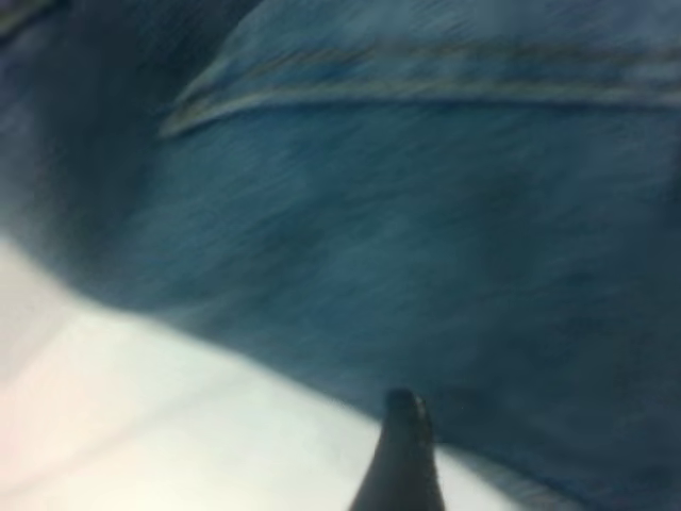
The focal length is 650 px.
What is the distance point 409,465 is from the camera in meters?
0.095
